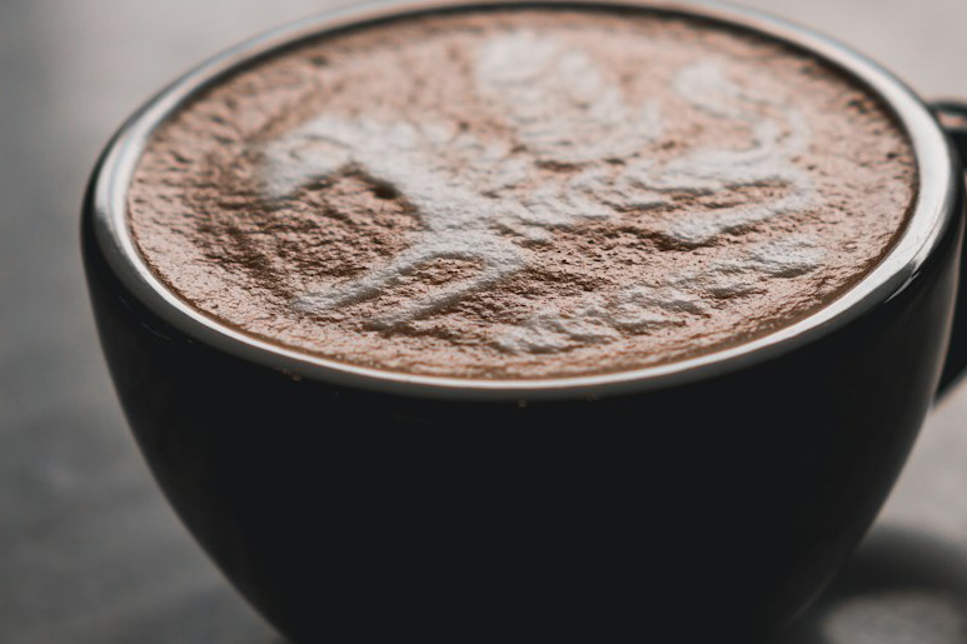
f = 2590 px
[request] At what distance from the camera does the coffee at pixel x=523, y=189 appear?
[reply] Around 12.8in.
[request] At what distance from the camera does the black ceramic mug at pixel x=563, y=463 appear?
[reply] Around 11.1in.
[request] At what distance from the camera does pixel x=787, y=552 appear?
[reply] Around 11.9in.
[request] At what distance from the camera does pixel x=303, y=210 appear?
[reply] Around 12.8in.
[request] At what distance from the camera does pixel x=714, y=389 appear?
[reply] Around 11.2in.
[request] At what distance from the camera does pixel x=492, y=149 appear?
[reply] Around 13.2in.
